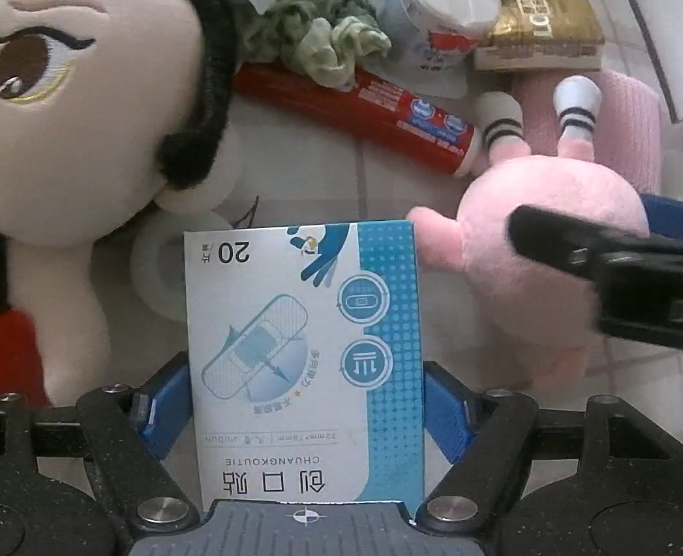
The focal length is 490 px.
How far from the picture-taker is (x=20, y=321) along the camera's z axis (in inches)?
4.80

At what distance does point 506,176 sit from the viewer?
187mm

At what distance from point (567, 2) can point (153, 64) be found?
0.707ft

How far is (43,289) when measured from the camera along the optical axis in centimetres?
12.6

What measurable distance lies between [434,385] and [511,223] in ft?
0.237

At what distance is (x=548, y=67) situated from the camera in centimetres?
22.6

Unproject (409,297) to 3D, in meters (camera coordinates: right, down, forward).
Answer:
(0.018, 0.005, 0.128)

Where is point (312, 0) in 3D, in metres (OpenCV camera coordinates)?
(-0.011, -0.123, 0.193)

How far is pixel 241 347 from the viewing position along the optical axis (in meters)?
0.123

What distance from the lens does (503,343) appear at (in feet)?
0.749

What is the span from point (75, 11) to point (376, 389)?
0.130m

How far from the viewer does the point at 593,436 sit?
79mm

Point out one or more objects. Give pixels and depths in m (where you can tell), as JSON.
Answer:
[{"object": "pink plush", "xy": [502, 220]}, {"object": "black-haired plush doll", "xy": [33, 136], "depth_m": 0.103}, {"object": "red toothpaste box", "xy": [359, 117], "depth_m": 0.211}]

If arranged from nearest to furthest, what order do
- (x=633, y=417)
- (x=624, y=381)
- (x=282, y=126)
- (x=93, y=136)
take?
(x=633, y=417), (x=93, y=136), (x=282, y=126), (x=624, y=381)

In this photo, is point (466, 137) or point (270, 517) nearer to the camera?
point (270, 517)

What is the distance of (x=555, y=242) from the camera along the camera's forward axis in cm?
14.4

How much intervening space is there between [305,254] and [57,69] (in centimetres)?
8.3

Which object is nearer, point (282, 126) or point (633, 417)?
point (633, 417)
